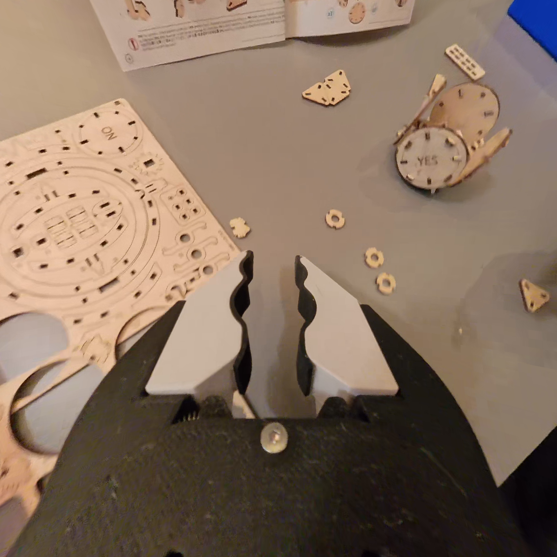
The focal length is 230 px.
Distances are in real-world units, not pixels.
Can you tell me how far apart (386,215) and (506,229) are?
129mm

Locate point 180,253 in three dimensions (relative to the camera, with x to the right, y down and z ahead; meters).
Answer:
(-0.075, -0.019, 0.180)

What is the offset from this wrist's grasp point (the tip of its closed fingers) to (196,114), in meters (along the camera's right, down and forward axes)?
(-0.077, -0.139, 0.066)

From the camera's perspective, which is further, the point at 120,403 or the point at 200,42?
the point at 200,42

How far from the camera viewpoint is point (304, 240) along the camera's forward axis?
0.201 metres

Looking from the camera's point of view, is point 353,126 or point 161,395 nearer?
point 161,395

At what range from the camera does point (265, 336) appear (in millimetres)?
176

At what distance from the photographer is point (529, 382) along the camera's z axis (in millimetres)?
197

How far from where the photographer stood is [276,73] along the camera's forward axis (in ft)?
0.808

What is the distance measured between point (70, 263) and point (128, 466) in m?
0.176

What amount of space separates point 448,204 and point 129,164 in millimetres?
296

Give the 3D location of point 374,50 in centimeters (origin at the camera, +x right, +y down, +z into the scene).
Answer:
(11.5, -27.1, 27.7)

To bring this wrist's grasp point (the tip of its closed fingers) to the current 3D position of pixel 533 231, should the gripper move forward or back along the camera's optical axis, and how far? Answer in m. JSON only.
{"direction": "forward", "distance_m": 0.088}

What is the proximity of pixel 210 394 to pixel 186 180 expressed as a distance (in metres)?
0.185

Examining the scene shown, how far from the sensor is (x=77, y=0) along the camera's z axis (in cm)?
23.3

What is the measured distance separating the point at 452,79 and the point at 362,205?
22.8cm

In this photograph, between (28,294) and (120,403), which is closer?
(120,403)

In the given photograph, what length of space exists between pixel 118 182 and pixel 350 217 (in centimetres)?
19.7

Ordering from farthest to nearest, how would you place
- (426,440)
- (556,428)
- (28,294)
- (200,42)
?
(200,42)
(556,428)
(28,294)
(426,440)

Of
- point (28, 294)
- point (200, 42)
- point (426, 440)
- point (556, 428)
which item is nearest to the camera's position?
point (426, 440)

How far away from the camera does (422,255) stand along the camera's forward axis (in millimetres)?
214

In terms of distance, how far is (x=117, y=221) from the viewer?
17.9 centimetres

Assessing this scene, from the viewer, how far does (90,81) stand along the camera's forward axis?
21.1 centimetres

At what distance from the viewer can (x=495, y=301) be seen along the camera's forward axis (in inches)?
8.37

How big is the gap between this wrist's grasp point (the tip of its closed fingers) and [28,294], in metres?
0.170

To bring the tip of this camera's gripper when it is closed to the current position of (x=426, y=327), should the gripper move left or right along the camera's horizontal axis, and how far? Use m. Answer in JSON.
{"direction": "right", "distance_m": 0.124}

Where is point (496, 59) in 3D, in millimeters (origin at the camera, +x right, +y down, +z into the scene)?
(285, -286, 306)
